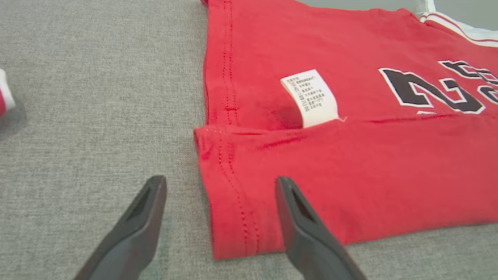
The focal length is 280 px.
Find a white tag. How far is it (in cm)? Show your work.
Pixel: (304, 84)
Opposite edges: (299, 73), (324, 122)
Size in pixels = sqrt((324 - 299)^2 + (122 - 73)^2) = 55 px
True size: about 3.1 cm
Depth = focal length * true size / size in pixels = 280 * 3.1 / 55 = 15.8 cm
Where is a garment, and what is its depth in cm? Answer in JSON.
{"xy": [430, 158], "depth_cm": 16.9}
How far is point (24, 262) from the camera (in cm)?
10.9
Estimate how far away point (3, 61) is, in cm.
16.9
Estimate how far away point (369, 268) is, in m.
0.13
